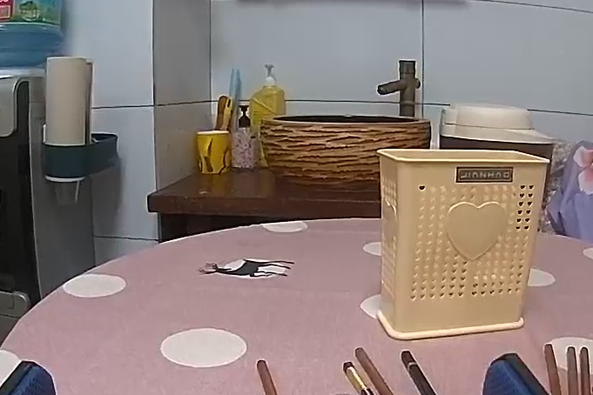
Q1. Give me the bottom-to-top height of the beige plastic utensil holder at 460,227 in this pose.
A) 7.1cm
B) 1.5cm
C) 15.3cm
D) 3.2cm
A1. C) 15.3cm

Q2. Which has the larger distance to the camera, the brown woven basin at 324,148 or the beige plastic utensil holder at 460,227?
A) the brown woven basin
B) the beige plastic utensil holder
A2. A) the brown woven basin

